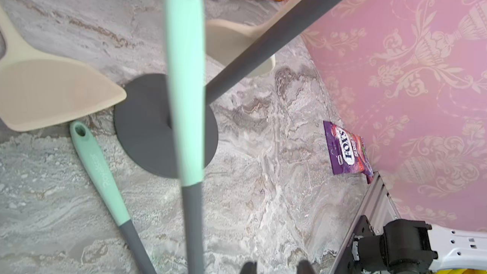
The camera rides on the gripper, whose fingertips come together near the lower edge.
In the end effector's own frame, reaching the spatula at [39, 89] takes a move of 222 mm left, 12 mm up and 165 mm forward.
